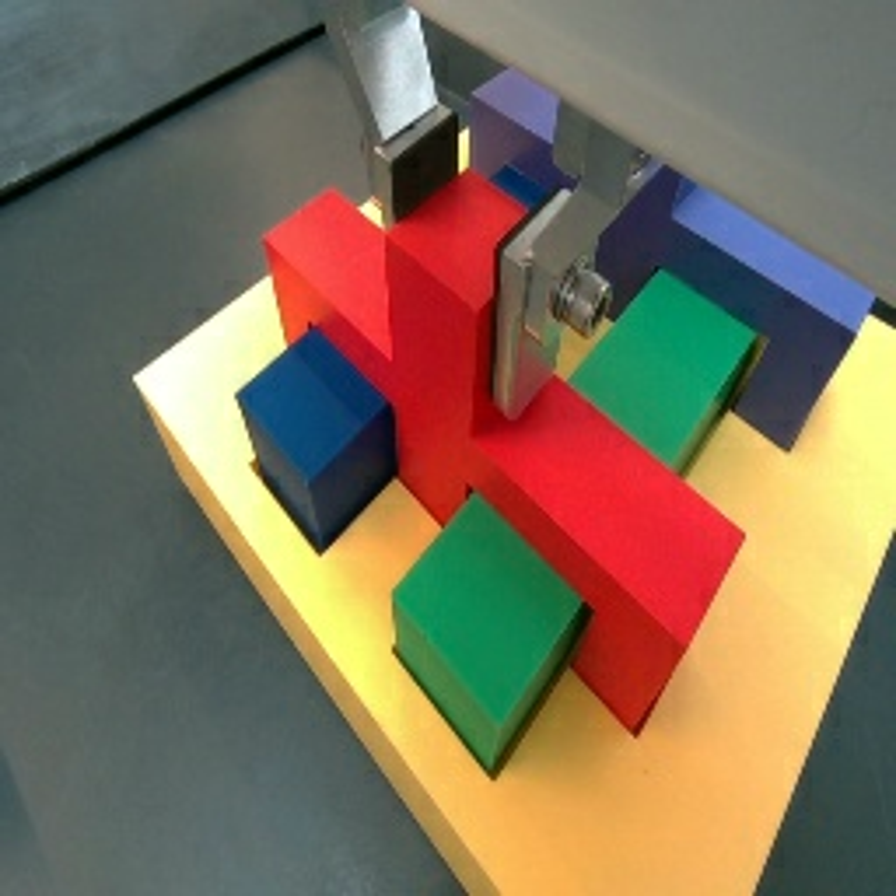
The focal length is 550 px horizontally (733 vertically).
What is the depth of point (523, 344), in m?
0.121
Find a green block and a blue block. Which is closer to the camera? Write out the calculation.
Green block: pixel (484, 624), depth ~ 13.1 cm
Blue block: pixel (323, 435), depth ~ 16.0 cm
Depths: 13.1 < 16.0
Answer: green block
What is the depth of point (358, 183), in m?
0.359
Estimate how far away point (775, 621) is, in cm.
16.5
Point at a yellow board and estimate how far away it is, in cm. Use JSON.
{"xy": [694, 803], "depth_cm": 14.1}
